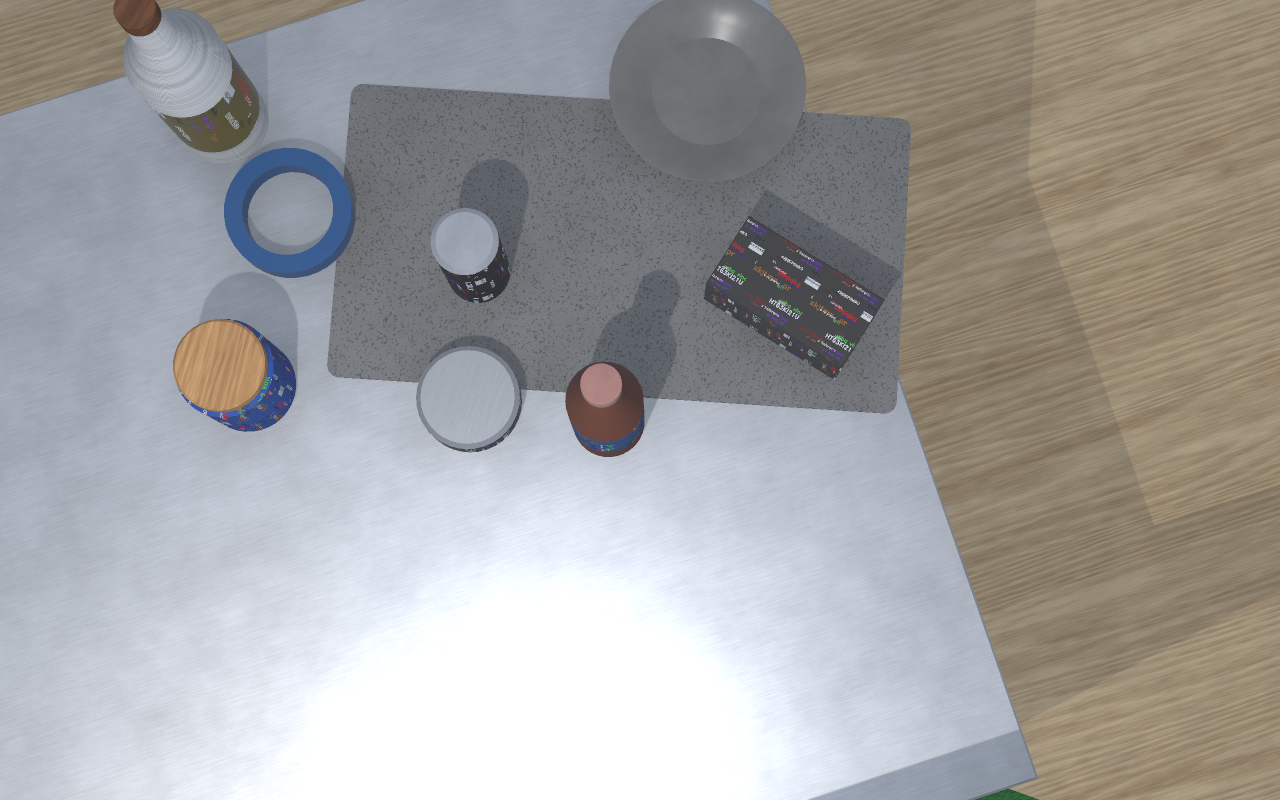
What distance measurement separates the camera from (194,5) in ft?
8.836

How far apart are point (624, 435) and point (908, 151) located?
371 millimetres

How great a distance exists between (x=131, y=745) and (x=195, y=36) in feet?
1.901

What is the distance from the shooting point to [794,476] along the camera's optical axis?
1705 mm

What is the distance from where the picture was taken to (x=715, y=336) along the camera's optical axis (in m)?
1.719

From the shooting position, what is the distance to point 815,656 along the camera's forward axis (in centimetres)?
168.6

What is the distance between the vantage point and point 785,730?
1679 mm

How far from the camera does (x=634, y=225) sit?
1731 mm

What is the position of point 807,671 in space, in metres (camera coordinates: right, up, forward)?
(0.137, -0.222, 1.685)

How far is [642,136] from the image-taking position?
5.658 ft

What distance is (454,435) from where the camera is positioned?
5.494ft

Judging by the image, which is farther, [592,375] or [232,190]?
[232,190]

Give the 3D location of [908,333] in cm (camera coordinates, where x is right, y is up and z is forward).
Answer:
(34.3, 8.5, 263.0)

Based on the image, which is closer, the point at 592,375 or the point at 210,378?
the point at 592,375

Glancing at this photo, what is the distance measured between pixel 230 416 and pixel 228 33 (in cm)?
120.8

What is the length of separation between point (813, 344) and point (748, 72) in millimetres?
259

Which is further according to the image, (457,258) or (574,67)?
(574,67)
